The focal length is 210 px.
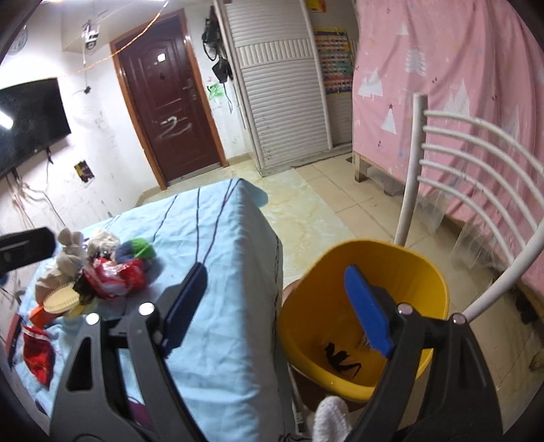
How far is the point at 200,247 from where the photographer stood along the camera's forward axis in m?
0.210

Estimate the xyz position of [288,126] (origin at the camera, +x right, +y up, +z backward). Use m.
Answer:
(0.119, 0.795, -1.784)

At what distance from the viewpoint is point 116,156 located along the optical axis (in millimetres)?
1807

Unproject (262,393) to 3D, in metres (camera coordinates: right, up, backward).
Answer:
(-0.008, -0.121, -0.102)

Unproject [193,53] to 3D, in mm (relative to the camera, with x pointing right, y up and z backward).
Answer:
(-867, 1698, -1599)

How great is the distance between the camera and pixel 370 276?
0.345 meters

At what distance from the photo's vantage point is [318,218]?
136.9cm

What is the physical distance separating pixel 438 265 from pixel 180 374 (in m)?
1.204

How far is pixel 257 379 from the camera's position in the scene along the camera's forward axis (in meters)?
0.110

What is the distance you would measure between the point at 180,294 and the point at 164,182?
2.616 metres

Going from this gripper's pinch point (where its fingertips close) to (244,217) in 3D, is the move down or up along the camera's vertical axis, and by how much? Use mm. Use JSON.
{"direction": "up", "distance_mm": 32}

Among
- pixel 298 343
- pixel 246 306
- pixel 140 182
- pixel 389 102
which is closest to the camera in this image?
pixel 246 306

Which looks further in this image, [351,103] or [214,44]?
[351,103]

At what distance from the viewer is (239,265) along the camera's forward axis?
7.44 inches

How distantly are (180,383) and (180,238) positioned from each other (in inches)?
6.39

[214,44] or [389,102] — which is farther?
[214,44]

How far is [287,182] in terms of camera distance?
183.0 centimetres

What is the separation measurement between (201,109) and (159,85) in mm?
600

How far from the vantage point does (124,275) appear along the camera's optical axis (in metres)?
0.149

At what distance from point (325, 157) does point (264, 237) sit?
1.895 metres

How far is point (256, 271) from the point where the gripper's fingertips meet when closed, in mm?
95

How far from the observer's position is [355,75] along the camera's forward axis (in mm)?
1144

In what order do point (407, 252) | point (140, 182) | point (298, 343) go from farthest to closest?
point (140, 182) > point (298, 343) > point (407, 252)

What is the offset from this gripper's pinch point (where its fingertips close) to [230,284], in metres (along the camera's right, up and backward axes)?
(-0.039, -0.023, -0.039)

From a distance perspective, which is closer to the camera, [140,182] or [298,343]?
[298,343]

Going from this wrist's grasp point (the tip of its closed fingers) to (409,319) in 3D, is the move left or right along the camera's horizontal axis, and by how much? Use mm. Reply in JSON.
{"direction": "right", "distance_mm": 52}

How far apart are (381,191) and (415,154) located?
47.74 inches
